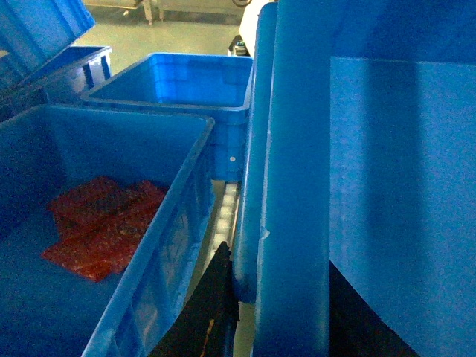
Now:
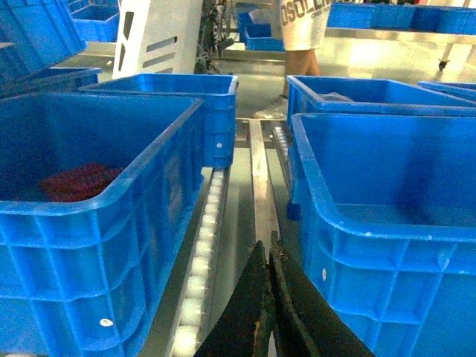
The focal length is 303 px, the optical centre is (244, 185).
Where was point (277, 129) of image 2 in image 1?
hidden
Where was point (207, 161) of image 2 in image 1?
[218, 175]
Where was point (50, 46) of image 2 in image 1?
[52, 33]
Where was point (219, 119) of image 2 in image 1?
[232, 134]
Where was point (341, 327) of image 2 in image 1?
on the gripper
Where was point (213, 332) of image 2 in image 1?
on the gripper
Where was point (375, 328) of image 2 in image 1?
out of view
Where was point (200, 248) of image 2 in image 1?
hidden
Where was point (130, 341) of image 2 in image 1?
out of view
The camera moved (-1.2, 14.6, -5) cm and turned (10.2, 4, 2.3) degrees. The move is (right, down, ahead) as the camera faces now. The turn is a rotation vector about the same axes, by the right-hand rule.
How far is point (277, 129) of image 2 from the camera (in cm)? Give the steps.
In image 1: hidden, so can't triangulate
Estimated depth ≈ 102.0 cm
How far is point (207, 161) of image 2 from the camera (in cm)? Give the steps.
In image 1: (218, 175)
Lens distortion: small
Without the rotation = (218, 175) rotated by (-10.2, -4, -2.3) degrees = (197, 231)
Shift in y = 231 - 161 = 70 px
Pixels from centre = 231 - 185 = 46 px
Depth = (focal length * move down - pixels from centre * move ahead) / shift = (303 * 14.6 - 46 * (-5)) / 70 = (4423.8 - (-230)) / 70 = 4653.8 / 70 = 66.5 cm
